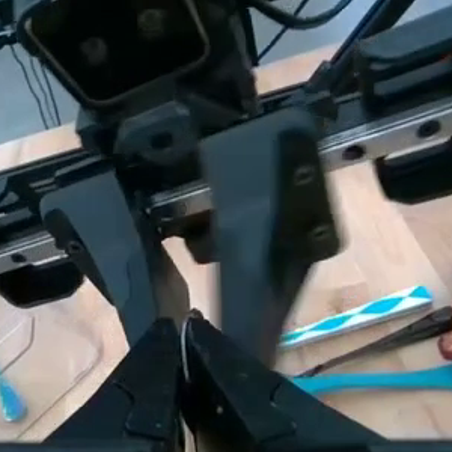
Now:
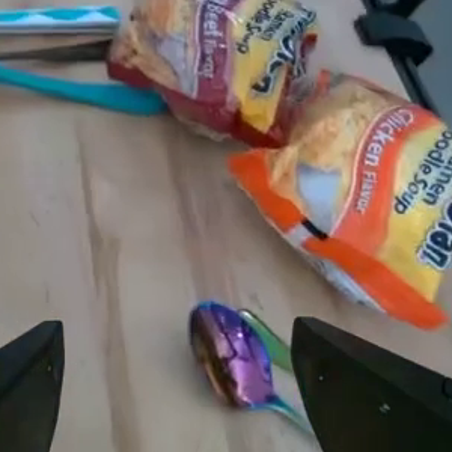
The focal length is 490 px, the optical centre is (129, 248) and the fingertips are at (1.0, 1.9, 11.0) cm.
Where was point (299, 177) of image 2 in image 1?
out of view
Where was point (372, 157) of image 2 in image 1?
out of view
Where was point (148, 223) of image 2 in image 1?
out of view
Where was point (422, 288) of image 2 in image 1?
out of view
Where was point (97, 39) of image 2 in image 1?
[415, 320]
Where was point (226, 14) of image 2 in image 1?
out of view
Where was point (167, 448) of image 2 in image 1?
out of view
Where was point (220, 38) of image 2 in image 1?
out of view
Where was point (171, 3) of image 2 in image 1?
out of view
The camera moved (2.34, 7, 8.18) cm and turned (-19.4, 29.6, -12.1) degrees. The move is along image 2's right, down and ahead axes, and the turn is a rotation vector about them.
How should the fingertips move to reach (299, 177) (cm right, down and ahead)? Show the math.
Match in image 1: out of view, so can't triangulate
Depth ≈ 22.3 cm
Right of the camera = (x - centre x) · depth / focal length = (299 - 129) · 22.3 / 490 = 7.7 cm
Down from the camera = (y - centre y) · depth / focal length = (177 - 248) · 22.3 / 490 = -3.2 cm
From the fingertips = (right, down, depth) - fingertips = (7.7, -3.2, 22.3) - (1.0, 1.9, 11.0) = (6.7, -5.1, 11.3) cm
Is that point where the fingertips would close? no
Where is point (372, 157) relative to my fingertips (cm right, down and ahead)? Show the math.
Match in image 1: out of view, so can't triangulate
Depth ≈ 22.7 cm
Right of the camera ≈ 11.4 cm
Down from the camera ≈ -4.3 cm
From the fingertips = (right, down, depth) - fingertips = (11.4, -4.3, 22.7) - (1.0, 1.9, 11.0) = (10.4, -6.2, 11.7) cm
Is that point where the fingertips would close? no
